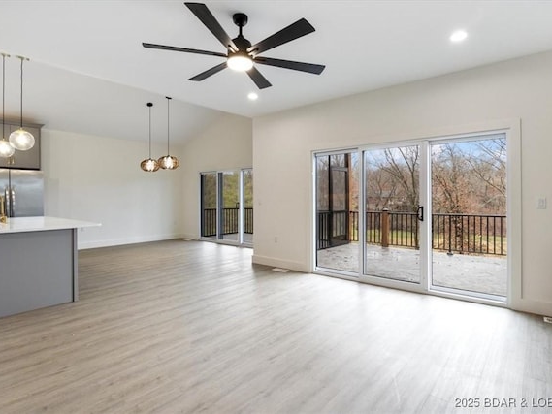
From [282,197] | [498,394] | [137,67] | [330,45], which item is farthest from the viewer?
[282,197]

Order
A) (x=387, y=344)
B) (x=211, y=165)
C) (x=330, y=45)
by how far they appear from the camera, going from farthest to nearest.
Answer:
(x=211, y=165), (x=330, y=45), (x=387, y=344)

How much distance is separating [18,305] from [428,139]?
535 centimetres

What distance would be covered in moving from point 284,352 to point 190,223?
24.7ft

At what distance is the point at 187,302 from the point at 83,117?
5694mm

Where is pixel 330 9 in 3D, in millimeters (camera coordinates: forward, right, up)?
(2608, 463, 1680)

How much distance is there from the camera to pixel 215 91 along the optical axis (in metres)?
4.63

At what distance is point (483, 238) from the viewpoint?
448cm

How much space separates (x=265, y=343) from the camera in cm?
272

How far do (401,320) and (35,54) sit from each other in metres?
4.90

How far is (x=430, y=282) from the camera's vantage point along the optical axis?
408 cm

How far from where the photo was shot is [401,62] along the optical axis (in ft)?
11.7

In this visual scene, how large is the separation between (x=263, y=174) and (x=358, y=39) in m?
3.26

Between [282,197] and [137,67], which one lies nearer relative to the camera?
[137,67]

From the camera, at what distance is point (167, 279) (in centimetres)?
486

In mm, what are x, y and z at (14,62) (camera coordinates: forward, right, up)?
(5127, -4275, 2361)

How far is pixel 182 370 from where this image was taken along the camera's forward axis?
90.4 inches

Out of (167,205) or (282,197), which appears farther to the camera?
(167,205)

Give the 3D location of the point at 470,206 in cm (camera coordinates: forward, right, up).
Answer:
(409, 262, 1)

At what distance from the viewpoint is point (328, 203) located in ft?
18.1

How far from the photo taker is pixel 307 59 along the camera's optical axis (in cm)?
357

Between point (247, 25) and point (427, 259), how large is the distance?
3520 mm

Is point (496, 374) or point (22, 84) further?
point (22, 84)
